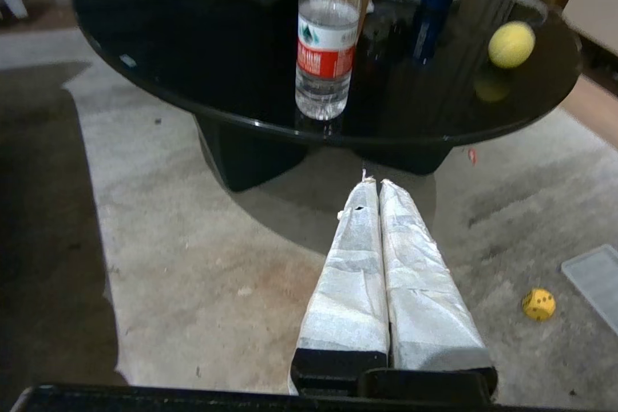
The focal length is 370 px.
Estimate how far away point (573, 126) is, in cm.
128.5
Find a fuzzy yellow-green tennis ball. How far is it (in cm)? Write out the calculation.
Pixel: (513, 39)
Edges: (494, 33), (529, 56)
Span in the image = √((529 - 494)² + (56 - 33)²) = 42 px
Actual span ≈ 6.4 cm
Depth = focal length · actual span / span in the image = 370 · 6.4 / 42 = 56.4 cm
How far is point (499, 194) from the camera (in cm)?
102.3
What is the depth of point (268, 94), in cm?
47.8
